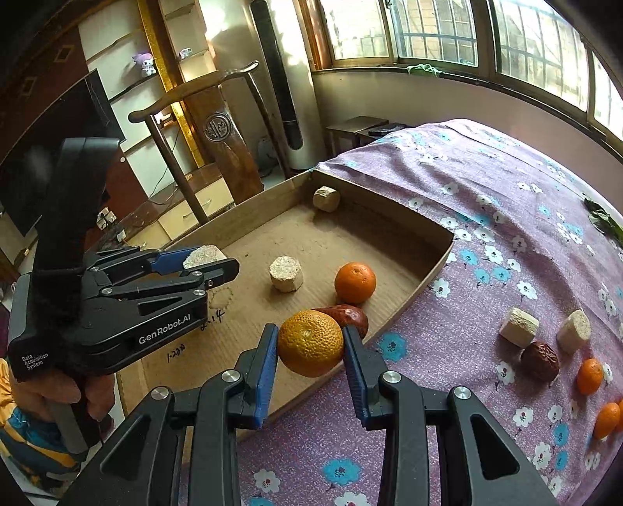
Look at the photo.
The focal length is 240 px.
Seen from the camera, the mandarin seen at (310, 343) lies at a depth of 4.0 inches.
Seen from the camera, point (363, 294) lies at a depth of 7.3 inches.
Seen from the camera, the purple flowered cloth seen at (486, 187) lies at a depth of 10.8 inches.
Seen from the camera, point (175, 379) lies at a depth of 6.7 inches.
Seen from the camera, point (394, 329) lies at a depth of 7.1 inches.
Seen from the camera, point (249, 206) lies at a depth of 10.9 inches.
